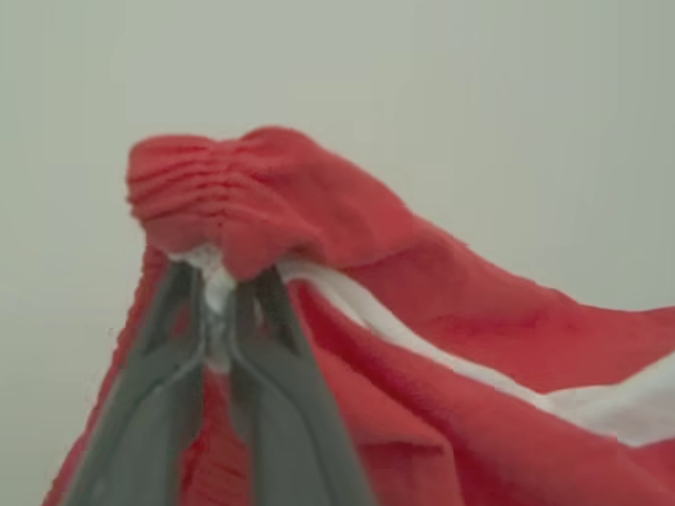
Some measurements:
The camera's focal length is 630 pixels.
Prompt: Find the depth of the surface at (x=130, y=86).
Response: 33.8 cm

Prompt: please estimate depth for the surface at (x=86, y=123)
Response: 34.4 cm

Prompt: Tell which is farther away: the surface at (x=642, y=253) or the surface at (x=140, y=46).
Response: The surface at (x=642, y=253)

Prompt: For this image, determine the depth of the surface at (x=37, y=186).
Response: 35.6 cm

